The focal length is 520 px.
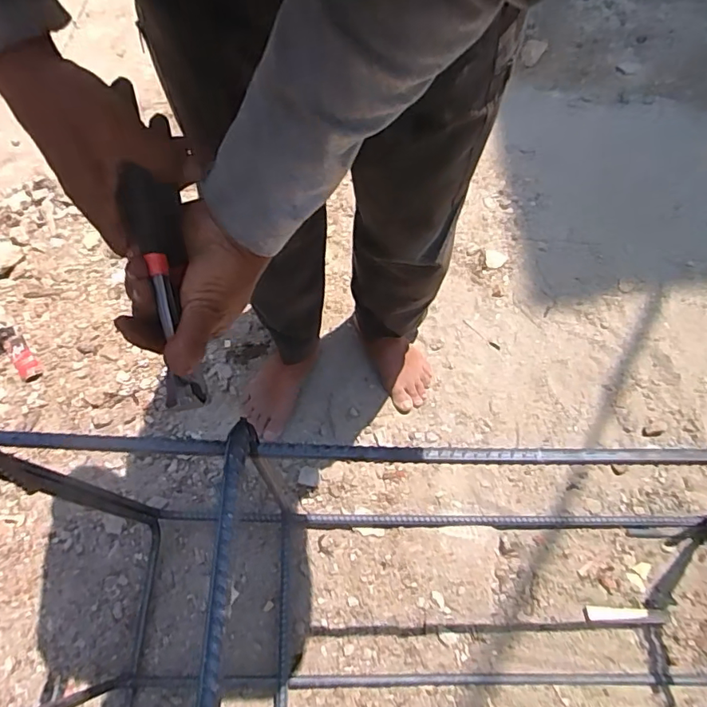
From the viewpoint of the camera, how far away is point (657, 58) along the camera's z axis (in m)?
1.211

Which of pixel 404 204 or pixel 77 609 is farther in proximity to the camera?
pixel 77 609

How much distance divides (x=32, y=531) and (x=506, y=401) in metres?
0.801

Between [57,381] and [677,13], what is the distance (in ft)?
5.304

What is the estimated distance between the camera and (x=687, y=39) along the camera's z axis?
1224 millimetres

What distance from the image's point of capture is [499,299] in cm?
100.5

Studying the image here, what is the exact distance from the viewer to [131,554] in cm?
80.6

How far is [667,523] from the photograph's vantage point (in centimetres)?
77.5

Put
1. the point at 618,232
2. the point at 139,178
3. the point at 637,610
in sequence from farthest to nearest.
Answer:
1. the point at 618,232
2. the point at 637,610
3. the point at 139,178

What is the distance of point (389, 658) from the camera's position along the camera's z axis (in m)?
0.728

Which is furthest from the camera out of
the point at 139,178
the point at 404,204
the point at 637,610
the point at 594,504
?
the point at 594,504

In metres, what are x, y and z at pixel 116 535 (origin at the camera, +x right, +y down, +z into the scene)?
(-0.375, 0.288, 0.817)

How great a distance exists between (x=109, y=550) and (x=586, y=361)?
86.4 cm

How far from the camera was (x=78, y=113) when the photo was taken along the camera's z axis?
0.318 metres

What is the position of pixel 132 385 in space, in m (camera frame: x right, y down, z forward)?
(-0.395, 0.056, 0.924)

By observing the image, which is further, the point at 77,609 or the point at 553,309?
the point at 553,309

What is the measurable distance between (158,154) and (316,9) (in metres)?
0.136

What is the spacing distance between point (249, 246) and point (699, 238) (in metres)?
1.026

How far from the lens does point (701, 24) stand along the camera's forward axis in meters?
1.242

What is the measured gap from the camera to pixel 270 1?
1.321ft

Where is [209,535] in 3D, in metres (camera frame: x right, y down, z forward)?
(-0.228, 0.289, 0.818)

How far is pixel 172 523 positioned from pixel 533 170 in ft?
3.299

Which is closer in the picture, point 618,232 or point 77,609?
point 77,609
